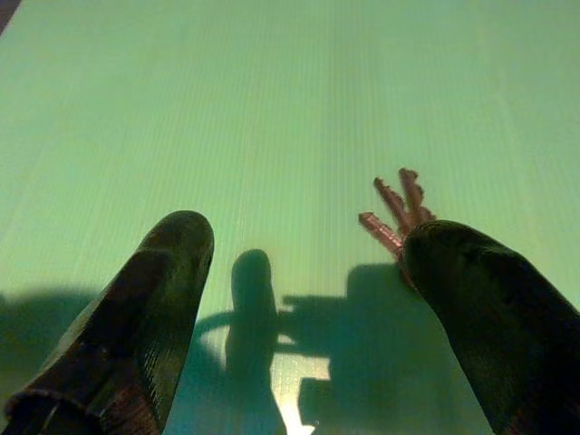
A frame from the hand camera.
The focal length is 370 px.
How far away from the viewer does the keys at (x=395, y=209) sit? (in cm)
16.1 cm from the camera.
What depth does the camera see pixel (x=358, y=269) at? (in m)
Close to 0.150 m.
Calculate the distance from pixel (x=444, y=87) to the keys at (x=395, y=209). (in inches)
It's about 3.3 in.
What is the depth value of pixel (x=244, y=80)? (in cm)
About 21.7 cm from the camera.
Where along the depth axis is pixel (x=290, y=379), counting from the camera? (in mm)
Somewhere near 136 mm.
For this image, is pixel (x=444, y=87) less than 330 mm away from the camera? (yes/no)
yes
